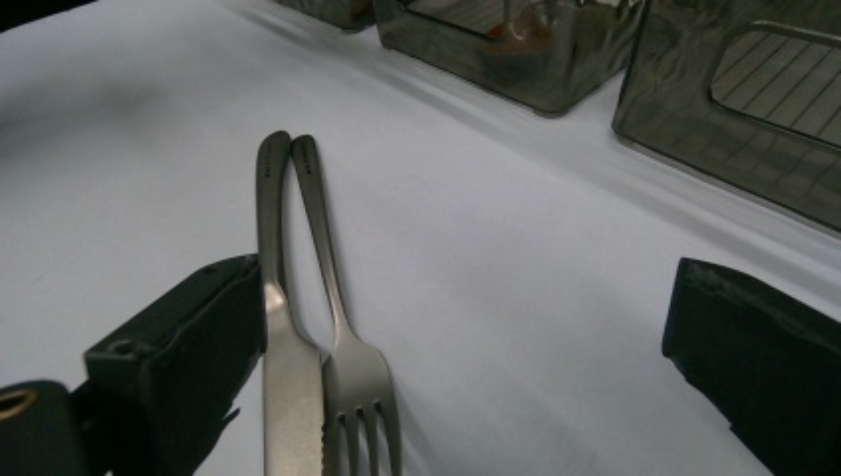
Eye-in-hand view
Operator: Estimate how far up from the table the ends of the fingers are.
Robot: The tips are 45 mm up.
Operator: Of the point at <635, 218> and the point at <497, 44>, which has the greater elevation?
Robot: It's the point at <497, 44>.
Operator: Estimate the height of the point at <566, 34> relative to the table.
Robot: Its height is 42 mm.
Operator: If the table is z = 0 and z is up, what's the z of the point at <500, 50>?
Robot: It's 27 mm up.
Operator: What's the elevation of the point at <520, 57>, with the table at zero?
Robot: Its height is 27 mm.
